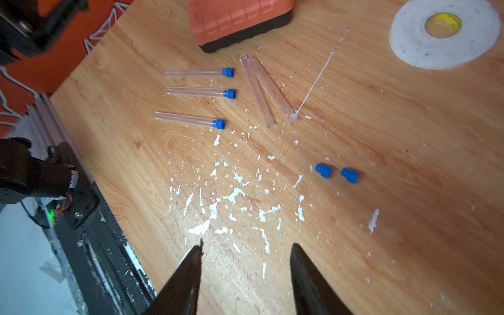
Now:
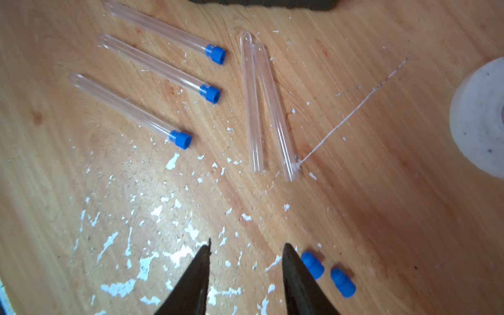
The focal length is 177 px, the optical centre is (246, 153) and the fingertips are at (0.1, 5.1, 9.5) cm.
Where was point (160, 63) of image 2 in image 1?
[197, 89]
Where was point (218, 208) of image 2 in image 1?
[251, 158]
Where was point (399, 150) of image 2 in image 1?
[363, 80]
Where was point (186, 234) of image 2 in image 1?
[235, 180]
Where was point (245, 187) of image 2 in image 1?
[265, 139]
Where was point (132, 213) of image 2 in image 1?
[199, 178]
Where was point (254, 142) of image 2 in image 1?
[263, 111]
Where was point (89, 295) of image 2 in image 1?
[183, 238]
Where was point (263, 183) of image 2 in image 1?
[276, 133]
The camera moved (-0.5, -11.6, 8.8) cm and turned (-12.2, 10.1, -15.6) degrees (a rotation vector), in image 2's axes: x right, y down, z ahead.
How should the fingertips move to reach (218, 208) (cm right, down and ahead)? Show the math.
Match in image 1: (251, 158)
Lens distortion: small
With the camera's turn undone = (251, 158) rotated by (12.2, -10.1, 15.6) degrees = (223, 117)
Parallax in y = 117 - 208 = -91 px
Pixels from centre = 117 - 153 = -36 px
Depth = (focal length * move down - pixels from centre * move ahead) / parallax = (177 * (-11.6) - (-36) * 8.8) / (-91) = (-2053.2 - (-316.8)) / (-91) = -1736.4 / (-91) = 19.1 cm
Right of the camera ~ -3.1 cm
Down from the camera ~ 5.5 cm
Offset = (right, down, depth) - fingertips = (-3.1, 5.5, 19.1) - (0.1, 5.1, 9.5) = (-3.2, 0.4, 9.6) cm
Between the fingers? no
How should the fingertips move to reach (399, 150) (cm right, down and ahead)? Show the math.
Match in image 1: (363, 80)
Lens distortion: small, but non-square pixels can throw off triangulation
Depth by eye ~ 19.5 cm
Right of the camera = (x - centre x) * depth / focal length = (399 - 246) * 19.5 / 177 = 16.9 cm
Down from the camera = (y - centre y) * depth / focal length = (150 - 153) * 19.5 / 177 = -0.3 cm
Offset = (right, down, depth) - fingertips = (16.9, -0.3, 19.5) - (0.1, 5.1, 9.5) = (16.8, -5.4, 10.0) cm
Between the fingers? no
